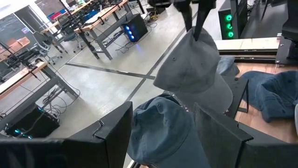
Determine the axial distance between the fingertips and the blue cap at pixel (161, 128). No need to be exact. Around 0.21 m.
